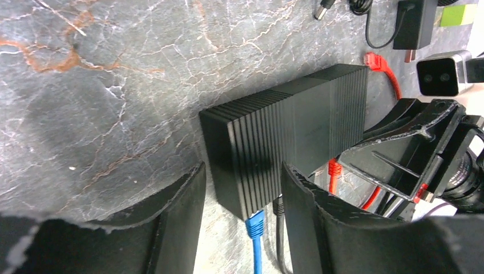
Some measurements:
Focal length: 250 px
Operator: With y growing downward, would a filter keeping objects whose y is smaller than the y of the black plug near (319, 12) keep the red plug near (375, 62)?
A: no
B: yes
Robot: A: no
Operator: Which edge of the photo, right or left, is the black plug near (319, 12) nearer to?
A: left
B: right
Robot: B: right
